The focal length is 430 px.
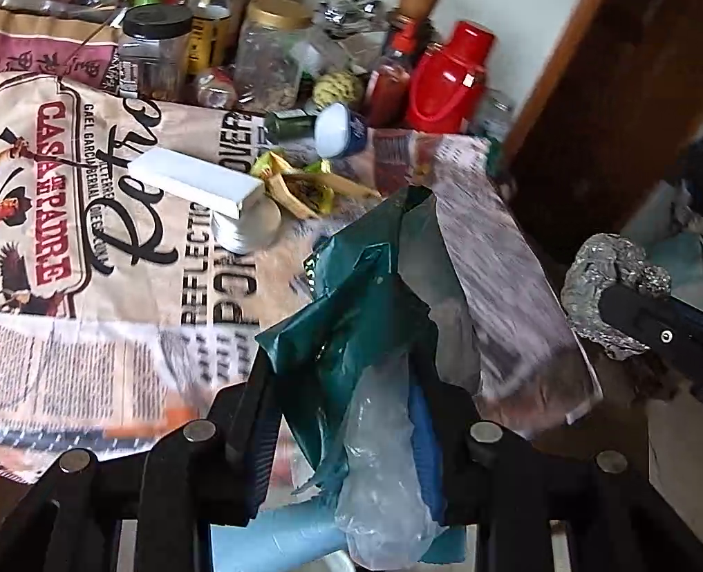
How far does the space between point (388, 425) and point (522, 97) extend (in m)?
1.121

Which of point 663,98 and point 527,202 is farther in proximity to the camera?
point 527,202

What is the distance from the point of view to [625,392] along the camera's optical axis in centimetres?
140.1

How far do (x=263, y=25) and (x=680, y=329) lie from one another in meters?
0.535

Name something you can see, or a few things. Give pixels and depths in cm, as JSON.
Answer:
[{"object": "crumpled green plastic bag", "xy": [366, 311], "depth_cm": 10.4}]

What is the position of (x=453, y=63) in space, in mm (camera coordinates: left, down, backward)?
(-145, -306, -521)

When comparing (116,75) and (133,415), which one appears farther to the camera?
(116,75)

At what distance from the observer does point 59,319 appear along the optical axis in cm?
30.4

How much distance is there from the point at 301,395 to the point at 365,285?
0.032 m

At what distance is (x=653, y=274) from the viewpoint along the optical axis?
17.3 cm

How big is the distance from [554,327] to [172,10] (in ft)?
1.974

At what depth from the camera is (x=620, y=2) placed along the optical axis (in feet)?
3.957

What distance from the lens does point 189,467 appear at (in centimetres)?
7.2

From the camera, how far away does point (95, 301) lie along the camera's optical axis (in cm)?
32.4

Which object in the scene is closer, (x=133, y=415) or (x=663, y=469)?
(x=133, y=415)

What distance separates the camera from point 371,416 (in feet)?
0.304

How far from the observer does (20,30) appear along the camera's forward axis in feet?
1.238

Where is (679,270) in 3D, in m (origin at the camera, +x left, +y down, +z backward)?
(-1.112, -0.022, -1.123)
